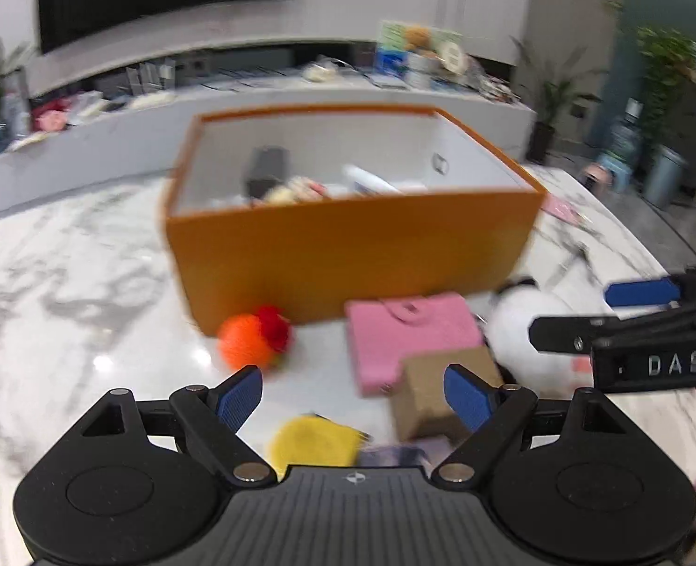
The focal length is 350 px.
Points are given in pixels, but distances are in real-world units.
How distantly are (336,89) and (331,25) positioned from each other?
1.220ft

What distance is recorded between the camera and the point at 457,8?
4.011ft

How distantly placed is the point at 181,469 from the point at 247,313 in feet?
0.669

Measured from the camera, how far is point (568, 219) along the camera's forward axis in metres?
0.450

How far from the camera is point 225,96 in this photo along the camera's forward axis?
3.835 feet

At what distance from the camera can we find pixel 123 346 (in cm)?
25.2

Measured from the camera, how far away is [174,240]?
195 millimetres

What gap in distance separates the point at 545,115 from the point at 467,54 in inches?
21.02

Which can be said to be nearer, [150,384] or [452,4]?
[150,384]

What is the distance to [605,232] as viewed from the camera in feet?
1.453

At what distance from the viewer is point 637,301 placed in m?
0.158

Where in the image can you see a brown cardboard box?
(440, 396)

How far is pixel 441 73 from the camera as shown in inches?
53.94

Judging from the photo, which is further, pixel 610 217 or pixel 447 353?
pixel 610 217

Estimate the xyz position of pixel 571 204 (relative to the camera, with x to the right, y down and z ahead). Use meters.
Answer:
(0.378, -0.136, 0.493)

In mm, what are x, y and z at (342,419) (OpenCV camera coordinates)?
(-4, 94, 229)

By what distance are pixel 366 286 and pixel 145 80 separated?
61.34 inches

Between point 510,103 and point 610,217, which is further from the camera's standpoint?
point 510,103
